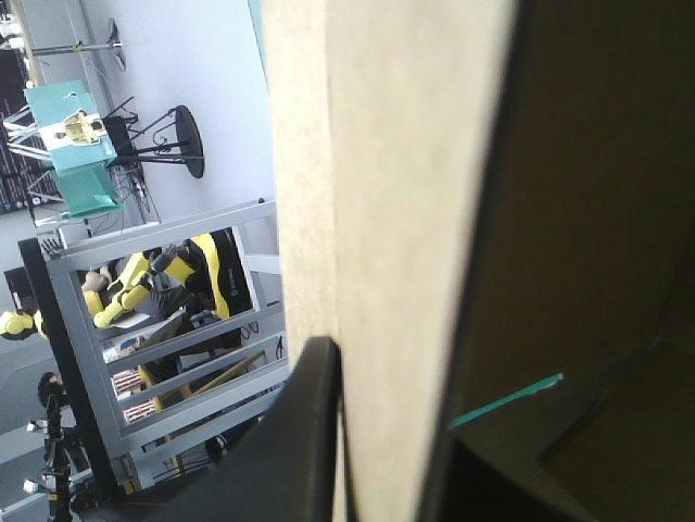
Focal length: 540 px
the point at (x=252, y=487) depth from viewpoint	0.06 metres
distance between the point at (x=228, y=436) and the point at (x=367, y=399)	2.20 metres
direct distance the point at (x=222, y=444)–the point at (x=509, y=487)	2.22 metres
farther target (the point at (x=367, y=399), the point at (x=480, y=471))	The point at (x=367, y=399)
camera depth of the point at (x=308, y=500)	0.06 metres
the point at (x=509, y=487) or the point at (x=228, y=436) in front	The point at (x=509, y=487)
the point at (x=480, y=471) ↔ the point at (x=308, y=500) distance	0.02 metres
camera depth of the point at (x=222, y=444)	2.09 metres
